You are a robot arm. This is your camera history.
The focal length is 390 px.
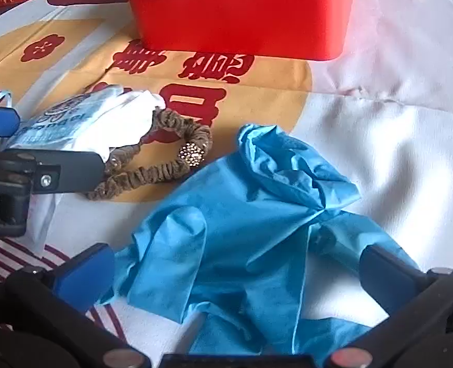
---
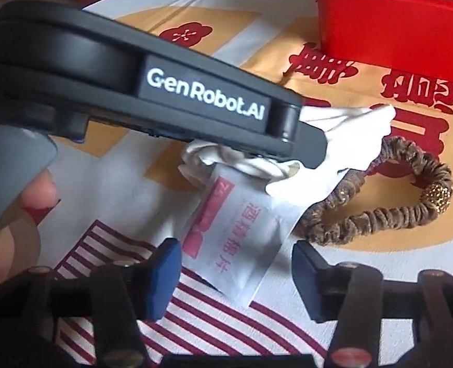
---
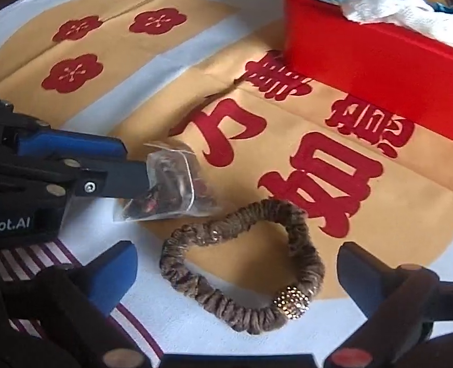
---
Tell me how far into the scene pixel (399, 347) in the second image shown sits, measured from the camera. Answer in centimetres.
13.3

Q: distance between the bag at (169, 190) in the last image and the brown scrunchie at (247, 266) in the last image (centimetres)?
5.3

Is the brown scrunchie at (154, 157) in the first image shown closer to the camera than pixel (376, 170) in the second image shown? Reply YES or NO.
NO

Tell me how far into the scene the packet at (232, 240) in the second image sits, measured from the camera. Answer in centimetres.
16.4

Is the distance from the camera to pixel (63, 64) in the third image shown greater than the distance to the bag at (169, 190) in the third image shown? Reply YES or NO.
YES

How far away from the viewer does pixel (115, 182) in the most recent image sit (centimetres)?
16.6

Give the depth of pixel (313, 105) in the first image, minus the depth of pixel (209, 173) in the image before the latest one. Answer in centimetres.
5.8

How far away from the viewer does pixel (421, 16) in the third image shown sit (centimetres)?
17.8

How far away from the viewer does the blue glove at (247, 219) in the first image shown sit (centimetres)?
18.8

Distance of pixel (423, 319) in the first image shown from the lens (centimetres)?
6.8

